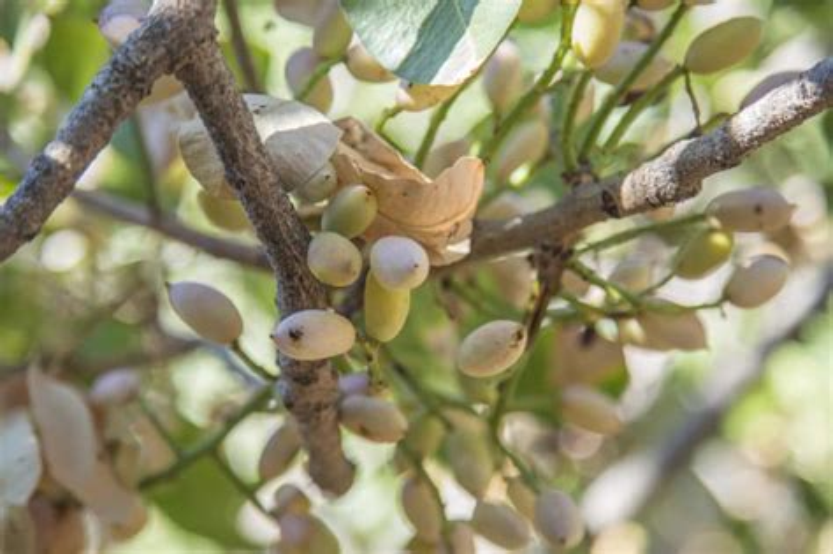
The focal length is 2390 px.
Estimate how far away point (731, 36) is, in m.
0.632
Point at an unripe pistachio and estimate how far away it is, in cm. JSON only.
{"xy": [313, 335], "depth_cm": 55.3}
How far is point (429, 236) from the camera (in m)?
0.576
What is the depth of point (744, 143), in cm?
52.2
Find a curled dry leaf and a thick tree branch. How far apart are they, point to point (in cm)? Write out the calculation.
Curled dry leaf: pixel (412, 192), depth ≈ 56.8 cm
Thick tree branch: pixel (282, 254), depth ≈ 55.2 cm
Gap in the image plane ≈ 3.3 cm
Depth gap = 56.8 - 55.2 = 1.6 cm
Distance = sqrt(gap in the image plane^2 + depth gap^2) = sqrt(3.3^2 + 1.6^2) = 3.7 cm
